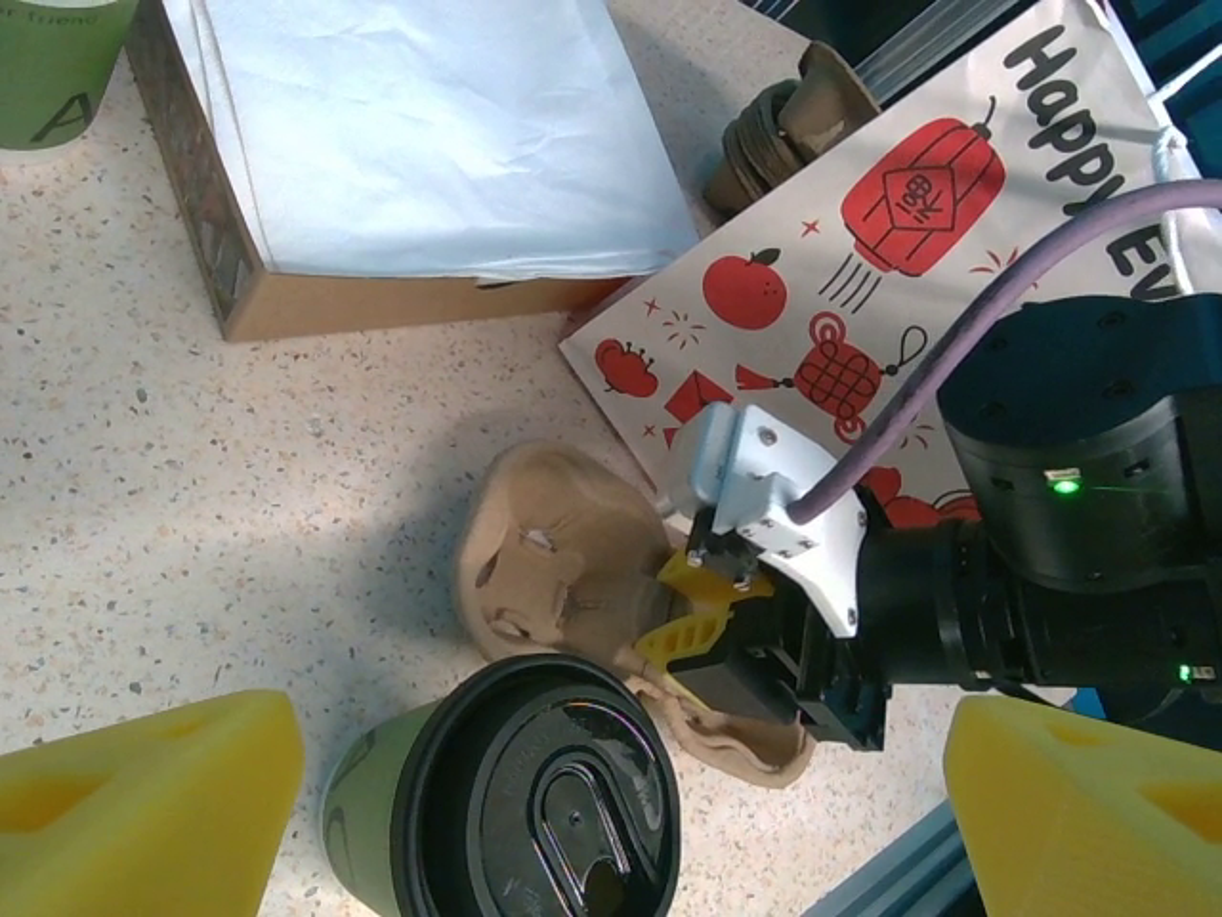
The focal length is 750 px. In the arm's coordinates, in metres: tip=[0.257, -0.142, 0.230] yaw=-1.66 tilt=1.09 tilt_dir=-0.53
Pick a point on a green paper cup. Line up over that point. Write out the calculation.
Green paper cup: at (62, 46)
Where the gripper would land: (213, 780)
Offset right in the image ~ -0.105 m
Offset up in the image ~ 0.201 m
Image right, in the arm's axes = (cos(yaw), sin(yaw)) = (cos(-1.66), sin(-1.66)) = (-0.089, -0.996)
Image up, in the arm's axes = (-sin(yaw), cos(yaw)) = (0.996, -0.089)
Move = offset right * image right + offset up * image up = -0.105 * (-0.089, -0.996) + 0.201 * (0.996, -0.089) = (0.210, 0.087) m
Goal = tip + move = (0.257, -0.142) + (0.210, 0.087) = (0.467, -0.055) m
Distance to move = sqrt(0.210**2 + 0.087**2) = 0.227 m
Lined up before moving (within 0.02 m)? 0.227 >= 0.02, so no
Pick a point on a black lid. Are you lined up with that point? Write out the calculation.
Black lid: at (537, 801)
Where the gripper would land: (213, 780)
Offset right in the image ~ 0.053 m
Offset up in the image ~ -0.005 m
Image right, in the arm's axes = (cos(yaw), sin(yaw)) = (cos(-1.66), sin(-1.66)) = (-0.089, -0.996)
Image up, in the arm's axes = (-sin(yaw), cos(yaw)) = (0.996, -0.089)
Move = offset right * image right + offset up * image up = 0.053 * (-0.089, -0.996) + (-0.005) * (0.996, -0.089) = (-0.010, -0.052) m
Goal = tip + move = (0.257, -0.142) + (-0.010, -0.052) = (0.247, -0.194) m
Distance to move = sqrt((-0.010)**2 + (-0.052)**2) = 0.053 m
Lined up (within 0.02 m)? 0.053 >= 0.02, so no
